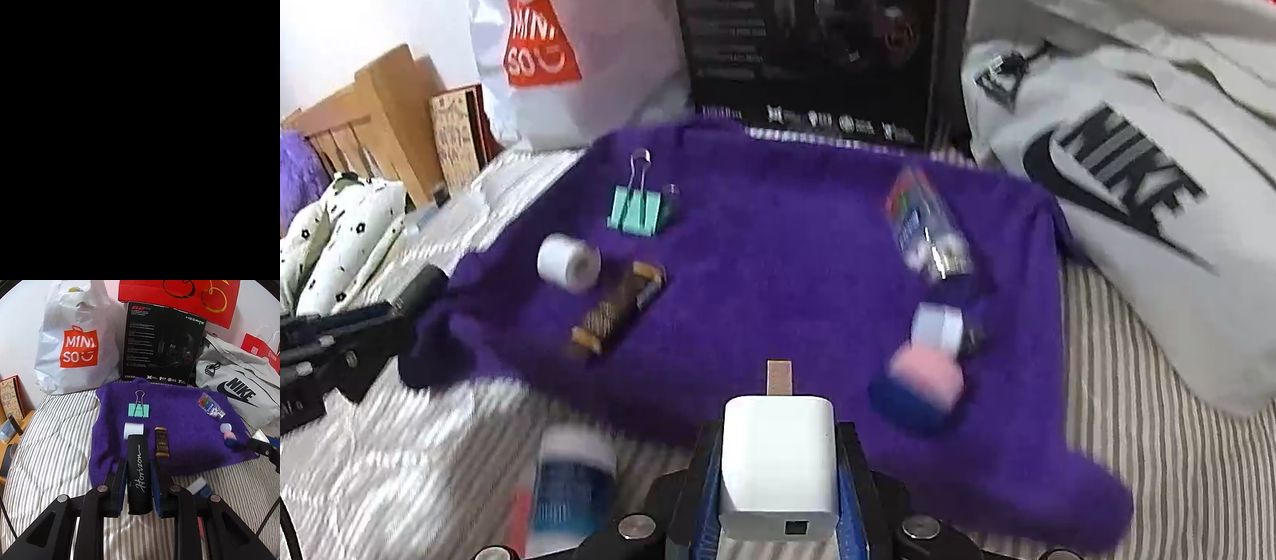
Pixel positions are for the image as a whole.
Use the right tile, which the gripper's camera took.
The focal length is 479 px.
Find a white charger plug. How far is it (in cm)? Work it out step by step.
Pixel: (776, 470)
Edges: (721, 451), (835, 451)
Size in the image = 835 - 721 = 114 px
Real size: about 2.5 cm
Distance from the camera = focal length * real size / size in the image = 479 * 2.5 / 114 = 10.5 cm
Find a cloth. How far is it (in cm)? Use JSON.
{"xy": [783, 253], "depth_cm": 28.3}
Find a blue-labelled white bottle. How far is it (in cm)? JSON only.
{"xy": [569, 476], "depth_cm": 16.9}
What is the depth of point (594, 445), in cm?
18.2
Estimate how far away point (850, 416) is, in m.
0.21
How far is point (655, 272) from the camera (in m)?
0.27
